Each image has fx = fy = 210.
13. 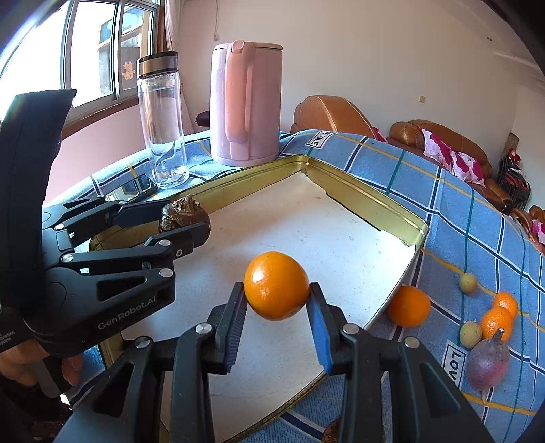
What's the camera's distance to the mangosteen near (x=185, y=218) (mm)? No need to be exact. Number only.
148

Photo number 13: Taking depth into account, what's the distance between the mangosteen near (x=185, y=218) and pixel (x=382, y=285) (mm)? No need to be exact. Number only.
179

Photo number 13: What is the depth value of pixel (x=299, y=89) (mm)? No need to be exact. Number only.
1862

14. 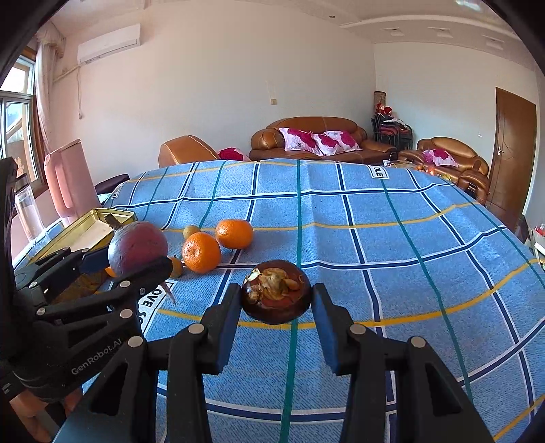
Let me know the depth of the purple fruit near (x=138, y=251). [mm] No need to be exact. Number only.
123

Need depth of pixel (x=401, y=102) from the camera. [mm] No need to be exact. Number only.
2848

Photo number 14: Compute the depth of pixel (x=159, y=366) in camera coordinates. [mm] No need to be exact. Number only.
59

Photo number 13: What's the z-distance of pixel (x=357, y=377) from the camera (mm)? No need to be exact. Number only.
50

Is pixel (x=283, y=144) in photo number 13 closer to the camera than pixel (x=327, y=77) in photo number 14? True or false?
true

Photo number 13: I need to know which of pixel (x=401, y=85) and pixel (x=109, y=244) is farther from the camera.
pixel (x=401, y=85)

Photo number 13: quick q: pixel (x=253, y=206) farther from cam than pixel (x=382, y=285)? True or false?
true

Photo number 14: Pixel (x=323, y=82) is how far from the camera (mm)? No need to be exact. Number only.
2629

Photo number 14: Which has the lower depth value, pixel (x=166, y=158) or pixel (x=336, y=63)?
pixel (x=166, y=158)

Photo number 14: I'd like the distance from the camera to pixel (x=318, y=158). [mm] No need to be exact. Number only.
2068

